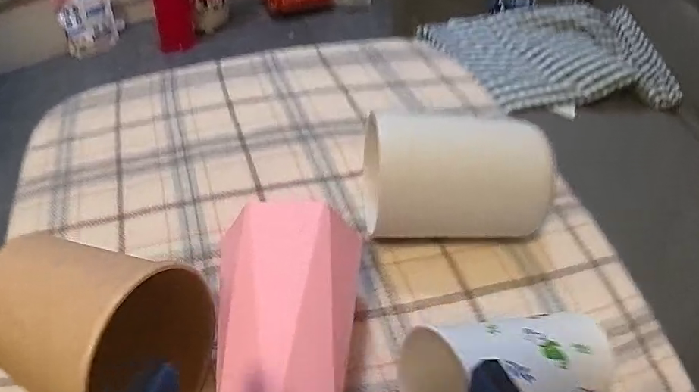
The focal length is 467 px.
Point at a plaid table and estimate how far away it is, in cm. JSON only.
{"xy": [158, 149], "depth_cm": 32.3}
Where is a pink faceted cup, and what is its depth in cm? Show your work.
Position in the image: (288, 309)
Endpoints: (217, 313), (353, 329)
Size in the image = sqrt((353 - 217)^2 + (329 - 313)^2) = 137 px
Actual size ≈ 5.7 cm
Depth = focal length * actual size / size in the image = 467 * 5.7 / 137 = 19.4 cm
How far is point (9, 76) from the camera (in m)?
1.422
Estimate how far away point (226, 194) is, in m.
0.295
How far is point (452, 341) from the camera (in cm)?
16.1
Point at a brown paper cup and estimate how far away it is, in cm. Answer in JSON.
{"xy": [88, 330], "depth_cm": 14.2}
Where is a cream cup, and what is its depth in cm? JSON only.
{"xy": [460, 182], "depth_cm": 22.8}
